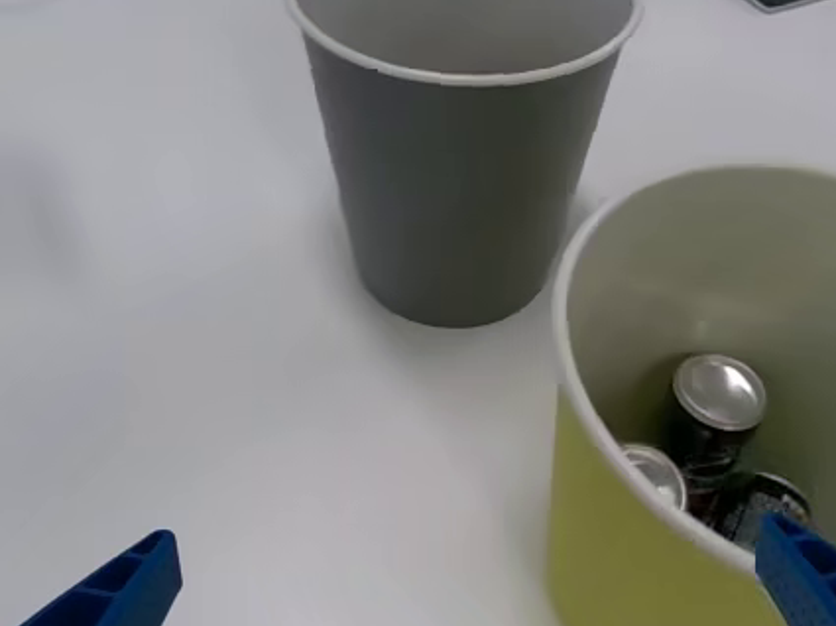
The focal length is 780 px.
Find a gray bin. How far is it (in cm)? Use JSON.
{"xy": [465, 182], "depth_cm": 44.5}
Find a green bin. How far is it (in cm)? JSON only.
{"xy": [648, 575], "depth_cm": 28.4}
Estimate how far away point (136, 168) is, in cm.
65.4
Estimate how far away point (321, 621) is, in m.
0.431
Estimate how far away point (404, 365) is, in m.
0.546
